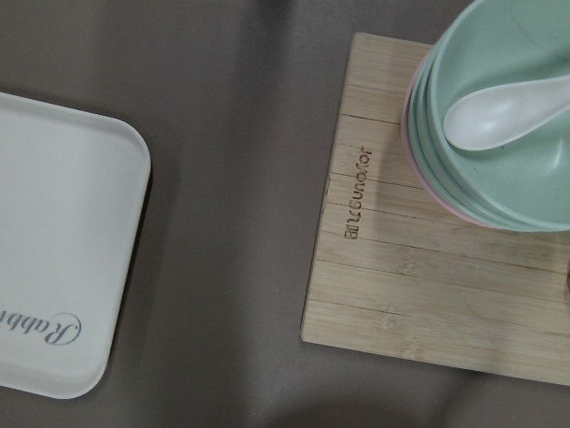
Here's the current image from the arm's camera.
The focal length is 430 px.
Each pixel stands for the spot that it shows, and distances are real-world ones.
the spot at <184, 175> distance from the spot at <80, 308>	136 millimetres.
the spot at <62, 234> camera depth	344 millimetres.
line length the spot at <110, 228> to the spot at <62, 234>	39 millimetres.
